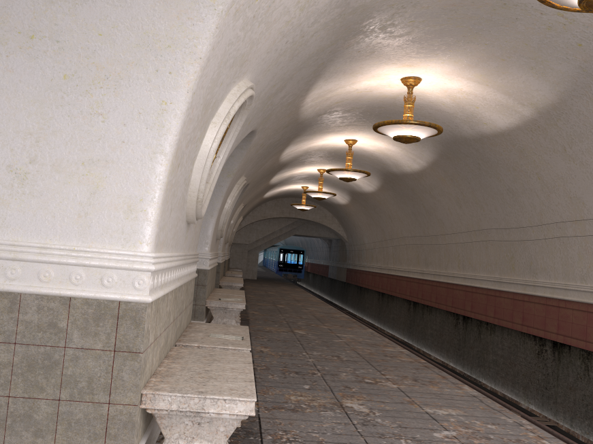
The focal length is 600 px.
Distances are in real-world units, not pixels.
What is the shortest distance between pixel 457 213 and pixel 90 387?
11628 millimetres

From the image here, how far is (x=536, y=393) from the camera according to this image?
10.4 m

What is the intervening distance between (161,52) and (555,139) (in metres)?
7.07

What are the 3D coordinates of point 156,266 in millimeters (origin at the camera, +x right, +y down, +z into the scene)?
(-740, 237, 3170)

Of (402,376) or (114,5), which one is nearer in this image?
(114,5)

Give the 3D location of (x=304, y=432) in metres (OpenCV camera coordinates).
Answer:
(0.06, 1.54, 4.45)

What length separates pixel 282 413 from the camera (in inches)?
193

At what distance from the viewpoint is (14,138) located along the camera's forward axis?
3.07 metres

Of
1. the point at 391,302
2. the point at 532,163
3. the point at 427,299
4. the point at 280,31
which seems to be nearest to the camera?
the point at 280,31

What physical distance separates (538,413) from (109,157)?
931 centimetres

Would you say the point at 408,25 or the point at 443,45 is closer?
the point at 408,25

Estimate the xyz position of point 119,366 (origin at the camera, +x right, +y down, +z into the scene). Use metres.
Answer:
(-0.91, 0.74, 3.09)

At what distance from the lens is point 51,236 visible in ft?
10.2

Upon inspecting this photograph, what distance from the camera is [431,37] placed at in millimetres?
7163

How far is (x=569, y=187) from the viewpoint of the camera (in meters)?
8.97

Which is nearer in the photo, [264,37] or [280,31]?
[264,37]

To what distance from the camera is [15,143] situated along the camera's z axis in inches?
121

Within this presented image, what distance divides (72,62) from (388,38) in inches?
186

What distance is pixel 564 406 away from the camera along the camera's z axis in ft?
31.2

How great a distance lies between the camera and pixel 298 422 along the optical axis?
4687 mm

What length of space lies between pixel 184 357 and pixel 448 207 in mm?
10800

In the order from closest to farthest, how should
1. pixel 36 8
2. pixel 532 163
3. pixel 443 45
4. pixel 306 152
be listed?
1. pixel 36 8
2. pixel 443 45
3. pixel 532 163
4. pixel 306 152

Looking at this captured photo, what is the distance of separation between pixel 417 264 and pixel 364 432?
1332 cm
